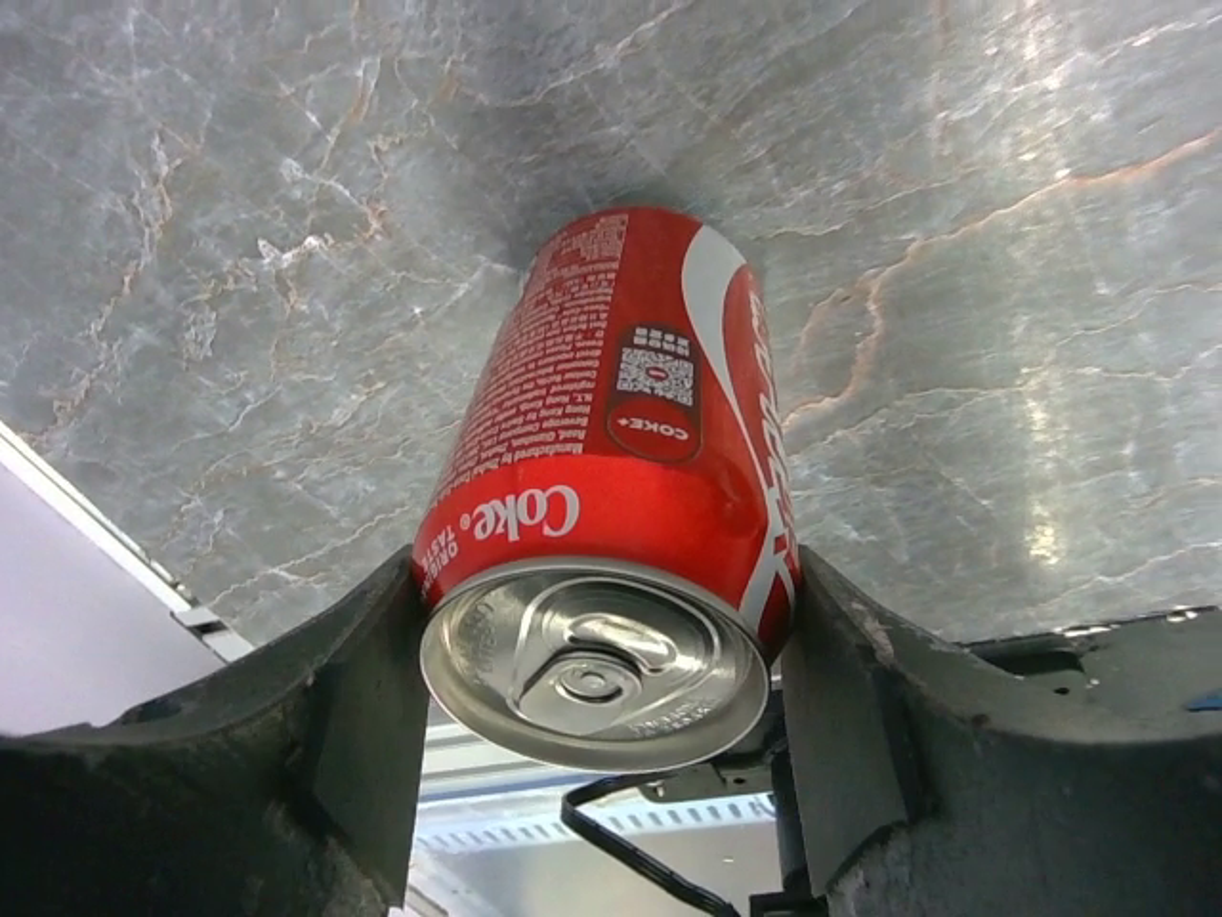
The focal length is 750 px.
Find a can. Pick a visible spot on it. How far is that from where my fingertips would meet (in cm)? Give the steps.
Where the fingertips would meet: at (610, 553), depth ≈ 14.9 cm
Can: at (604, 554), depth ≈ 9.8 cm
Ahead = object depth - fingertip depth = 9.8 - 14.9 = -5.1 cm
Right of the fingertips ≈ 0.0 cm
Down from the fingertips ≈ -0.6 cm
Distance = √(ahead² + right² + down²) = √((-5.1)² + 0.0² + (-0.6)²) = 5.1 cm
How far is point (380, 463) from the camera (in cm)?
24.4
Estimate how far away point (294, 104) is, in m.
0.172
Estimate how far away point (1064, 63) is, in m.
0.159
